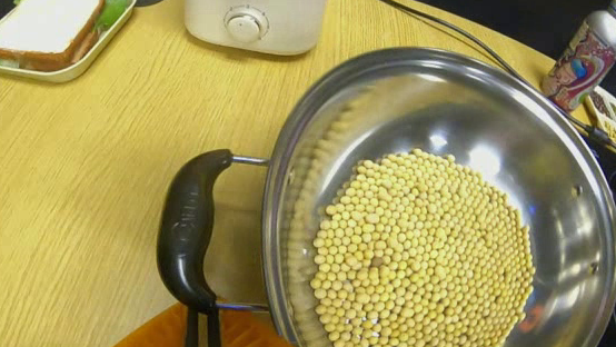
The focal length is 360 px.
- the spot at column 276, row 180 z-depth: 0.15 m
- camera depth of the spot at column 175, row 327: 0.11 m
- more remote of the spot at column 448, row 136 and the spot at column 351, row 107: the spot at column 448, row 136
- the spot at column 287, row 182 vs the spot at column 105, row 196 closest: the spot at column 287, row 182
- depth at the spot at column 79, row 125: 0.21 m
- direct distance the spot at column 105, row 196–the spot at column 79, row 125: 0.07 m
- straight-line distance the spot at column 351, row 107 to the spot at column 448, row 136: 0.09 m
